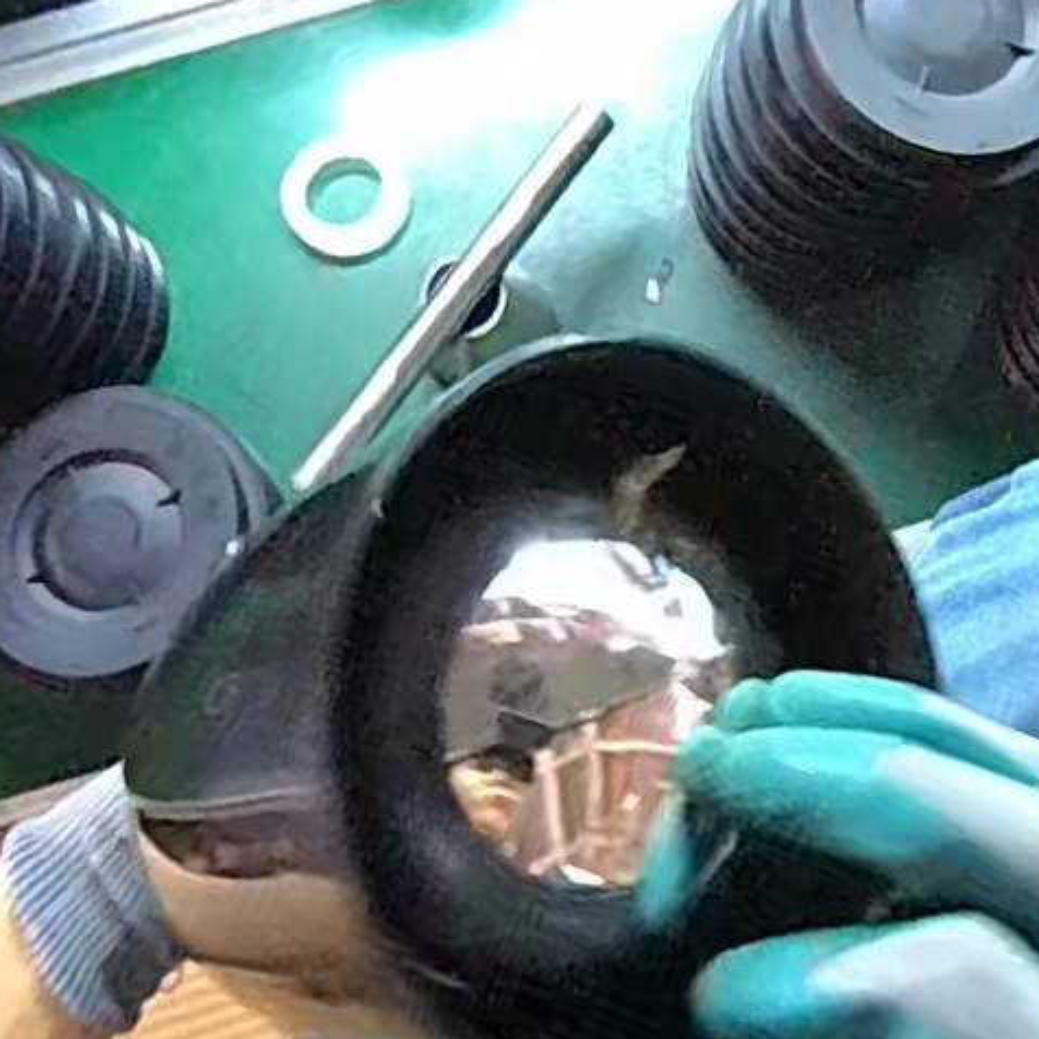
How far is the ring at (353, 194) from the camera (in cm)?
58.3
